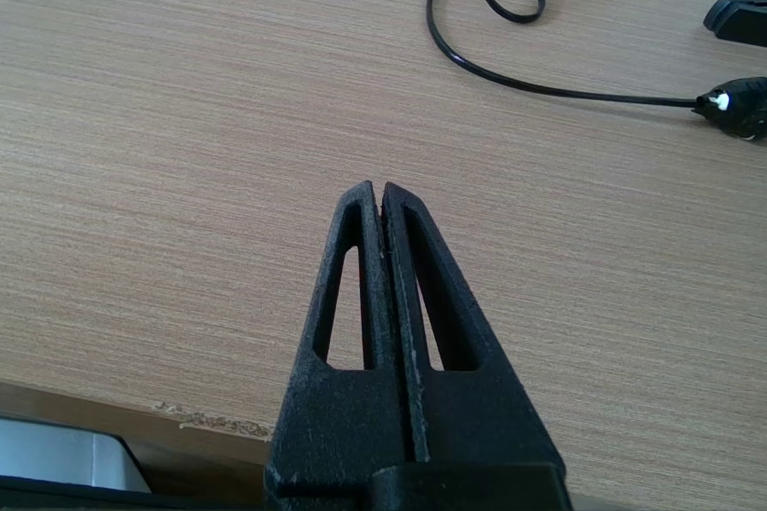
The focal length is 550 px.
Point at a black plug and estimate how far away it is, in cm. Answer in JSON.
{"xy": [750, 105], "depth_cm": 28.6}
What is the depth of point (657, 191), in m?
0.269
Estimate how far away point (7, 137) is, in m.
0.251
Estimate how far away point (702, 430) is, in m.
0.194
